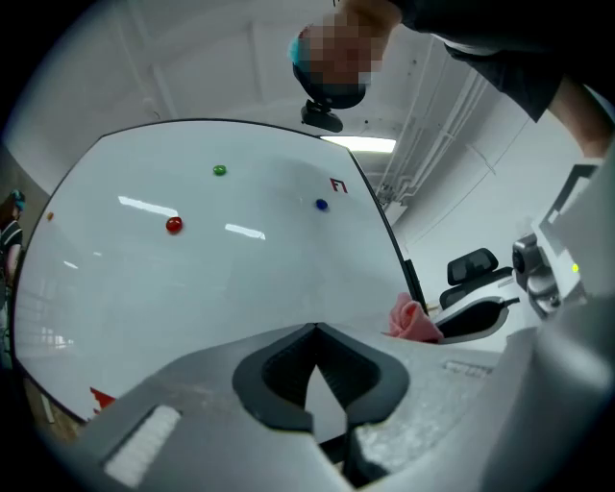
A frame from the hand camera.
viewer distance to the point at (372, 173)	2633 mm
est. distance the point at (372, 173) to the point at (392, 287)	3031 mm
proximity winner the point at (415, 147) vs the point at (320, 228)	The point at (320, 228)
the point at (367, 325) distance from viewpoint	250 mm
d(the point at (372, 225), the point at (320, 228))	166 mm
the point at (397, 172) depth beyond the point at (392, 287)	2107 mm
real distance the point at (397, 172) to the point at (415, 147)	601 mm
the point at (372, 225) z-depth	379 mm
